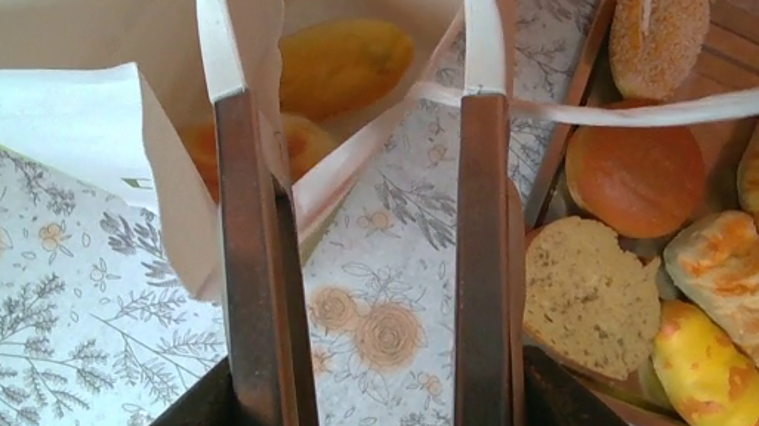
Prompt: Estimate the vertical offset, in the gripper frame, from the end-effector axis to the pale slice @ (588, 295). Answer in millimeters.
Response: Down by 164 millimeters

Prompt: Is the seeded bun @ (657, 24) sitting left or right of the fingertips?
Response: Right

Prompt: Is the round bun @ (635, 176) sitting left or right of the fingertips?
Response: Right

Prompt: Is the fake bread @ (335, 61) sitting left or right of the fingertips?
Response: Left

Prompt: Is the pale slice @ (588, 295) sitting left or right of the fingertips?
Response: Right

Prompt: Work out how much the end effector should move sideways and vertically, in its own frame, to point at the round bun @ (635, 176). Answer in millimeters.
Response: Right by 167 millimeters and down by 90 millimeters

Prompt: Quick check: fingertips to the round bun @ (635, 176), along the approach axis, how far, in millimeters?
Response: 261 millimeters

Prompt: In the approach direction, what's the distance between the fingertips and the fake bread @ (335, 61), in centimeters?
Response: 26.8 centimeters

